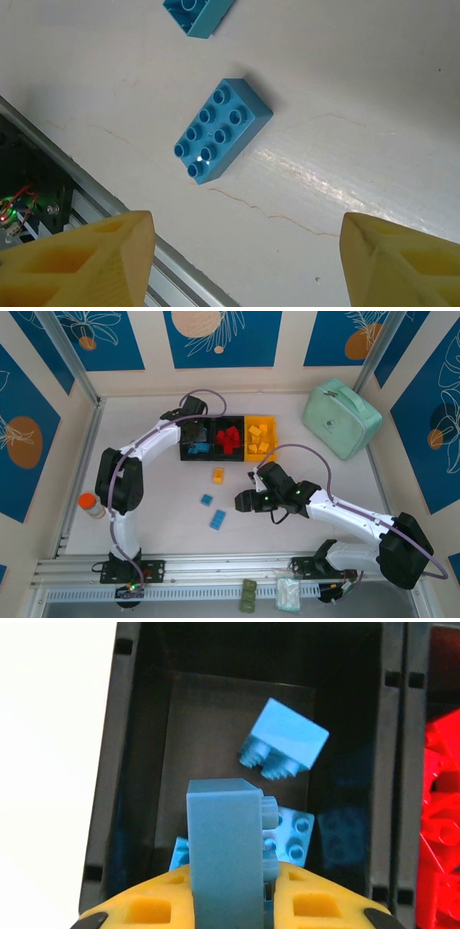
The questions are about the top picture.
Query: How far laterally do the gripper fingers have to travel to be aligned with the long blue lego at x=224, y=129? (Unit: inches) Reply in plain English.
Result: Measured sideways from the fingers, the position of the long blue lego at x=224, y=129 is 0.5 inches left.
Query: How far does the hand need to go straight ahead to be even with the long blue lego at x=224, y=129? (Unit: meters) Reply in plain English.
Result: In the gripper's forward direction, the gap from the tips to the long blue lego at x=224, y=129 measures 0.099 meters.
